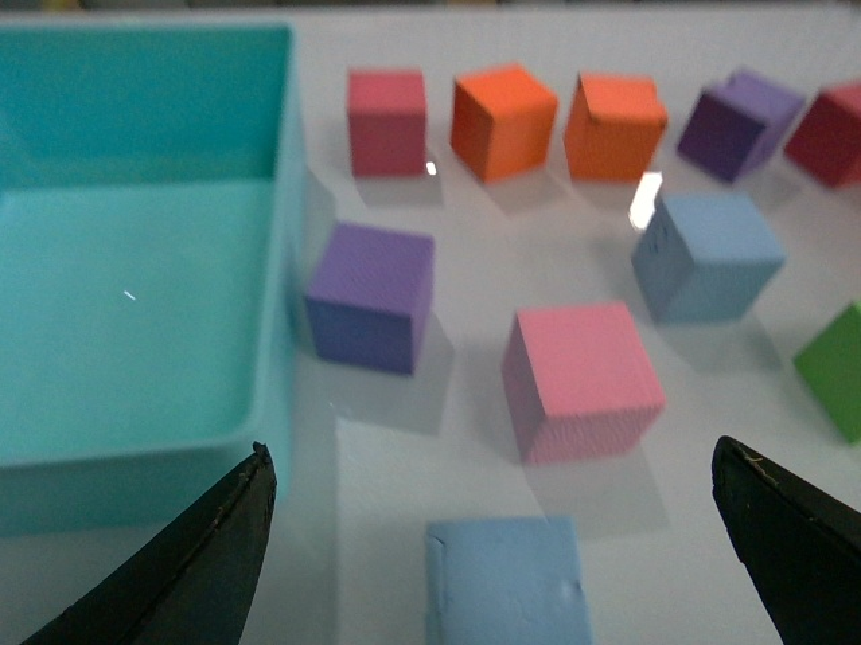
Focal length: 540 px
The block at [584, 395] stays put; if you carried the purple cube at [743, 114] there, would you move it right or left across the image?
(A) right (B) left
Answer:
B
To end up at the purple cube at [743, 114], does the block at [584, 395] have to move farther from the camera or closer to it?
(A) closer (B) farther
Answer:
B
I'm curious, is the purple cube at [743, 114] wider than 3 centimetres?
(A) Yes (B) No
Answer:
A
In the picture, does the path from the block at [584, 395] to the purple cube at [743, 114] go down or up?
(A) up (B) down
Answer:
A
